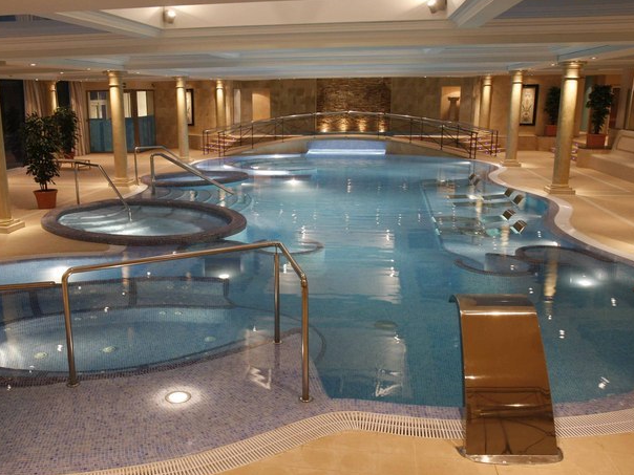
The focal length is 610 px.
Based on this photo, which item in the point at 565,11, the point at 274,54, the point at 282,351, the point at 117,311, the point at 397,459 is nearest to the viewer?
the point at 397,459

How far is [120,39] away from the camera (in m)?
8.52

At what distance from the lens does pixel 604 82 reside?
83.7ft

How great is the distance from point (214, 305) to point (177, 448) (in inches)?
130

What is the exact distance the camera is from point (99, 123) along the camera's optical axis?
23740 mm

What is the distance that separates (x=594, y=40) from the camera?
8.76 meters

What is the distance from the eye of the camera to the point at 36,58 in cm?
936

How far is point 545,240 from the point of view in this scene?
9977 millimetres

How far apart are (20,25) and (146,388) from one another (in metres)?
6.96

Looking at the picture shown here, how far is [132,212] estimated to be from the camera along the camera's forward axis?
12142 mm

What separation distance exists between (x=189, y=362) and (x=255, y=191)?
10493mm

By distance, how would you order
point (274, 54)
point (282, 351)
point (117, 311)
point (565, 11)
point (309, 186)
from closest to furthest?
point (282, 351), point (117, 311), point (565, 11), point (274, 54), point (309, 186)

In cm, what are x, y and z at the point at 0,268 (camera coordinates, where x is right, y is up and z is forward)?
(-425, -42, 774)

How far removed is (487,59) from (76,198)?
963 centimetres

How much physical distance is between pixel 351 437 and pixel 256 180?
13.8 m

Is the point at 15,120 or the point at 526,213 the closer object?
the point at 526,213

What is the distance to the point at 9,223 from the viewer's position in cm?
977

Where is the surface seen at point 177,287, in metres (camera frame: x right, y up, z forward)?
(-1.70, -0.61, 7.22)

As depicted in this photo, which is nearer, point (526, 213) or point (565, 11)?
point (565, 11)

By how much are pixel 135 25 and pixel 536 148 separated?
21.0 metres

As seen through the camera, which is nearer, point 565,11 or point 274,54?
point 565,11

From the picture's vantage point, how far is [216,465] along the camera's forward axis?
3314 millimetres

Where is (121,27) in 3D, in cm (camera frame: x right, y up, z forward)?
(-243, 260, 735)
